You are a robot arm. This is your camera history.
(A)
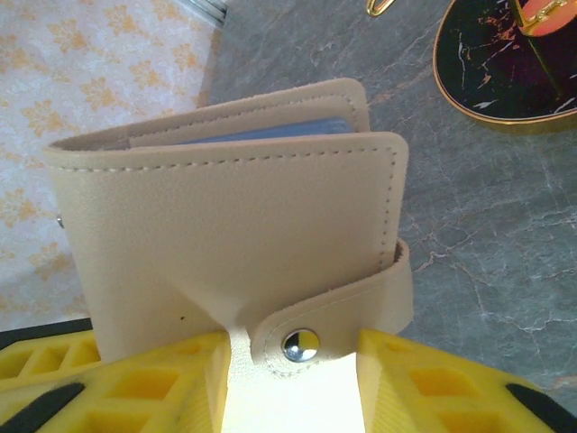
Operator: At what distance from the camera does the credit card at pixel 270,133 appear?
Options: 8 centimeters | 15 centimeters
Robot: 8 centimeters
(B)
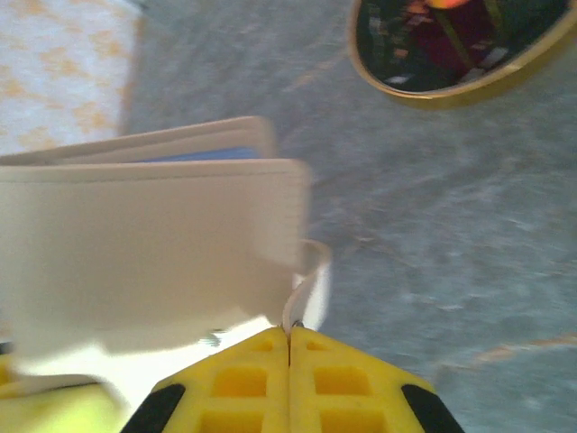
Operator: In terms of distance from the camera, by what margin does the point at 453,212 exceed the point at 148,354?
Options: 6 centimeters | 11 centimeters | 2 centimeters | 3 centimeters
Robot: 11 centimeters
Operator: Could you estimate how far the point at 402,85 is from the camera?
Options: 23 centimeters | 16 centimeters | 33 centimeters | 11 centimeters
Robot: 23 centimeters
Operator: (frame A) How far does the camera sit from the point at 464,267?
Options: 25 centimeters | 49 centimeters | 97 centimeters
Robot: 25 centimeters
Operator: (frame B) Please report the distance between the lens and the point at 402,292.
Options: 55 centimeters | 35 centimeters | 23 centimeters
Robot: 23 centimeters
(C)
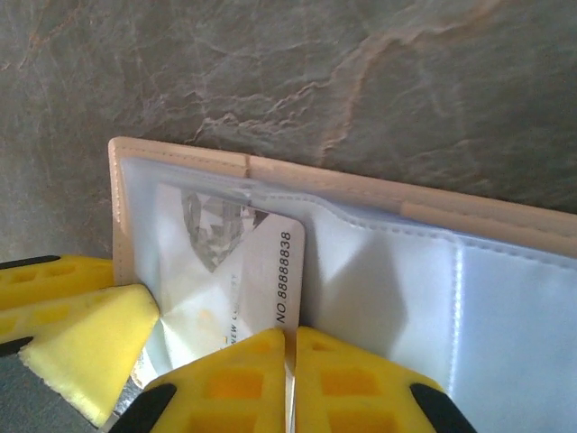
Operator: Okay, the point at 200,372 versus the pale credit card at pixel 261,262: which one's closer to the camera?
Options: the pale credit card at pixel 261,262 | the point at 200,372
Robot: the point at 200,372
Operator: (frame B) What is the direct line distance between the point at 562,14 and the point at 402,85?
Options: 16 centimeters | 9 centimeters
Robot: 9 centimeters
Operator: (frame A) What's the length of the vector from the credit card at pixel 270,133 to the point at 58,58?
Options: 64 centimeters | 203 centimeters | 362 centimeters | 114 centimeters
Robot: 64 centimeters
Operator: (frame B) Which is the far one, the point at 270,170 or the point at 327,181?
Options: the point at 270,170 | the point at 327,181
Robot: the point at 327,181
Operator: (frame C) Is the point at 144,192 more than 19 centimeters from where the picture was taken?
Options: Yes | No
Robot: No
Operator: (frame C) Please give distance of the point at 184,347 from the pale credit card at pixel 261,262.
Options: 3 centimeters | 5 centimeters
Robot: 5 centimeters
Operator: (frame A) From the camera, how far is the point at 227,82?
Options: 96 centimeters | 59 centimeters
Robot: 59 centimeters
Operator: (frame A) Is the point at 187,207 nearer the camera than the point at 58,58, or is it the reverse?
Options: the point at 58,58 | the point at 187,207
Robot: the point at 187,207
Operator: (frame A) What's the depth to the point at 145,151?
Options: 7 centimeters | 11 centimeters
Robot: 7 centimeters
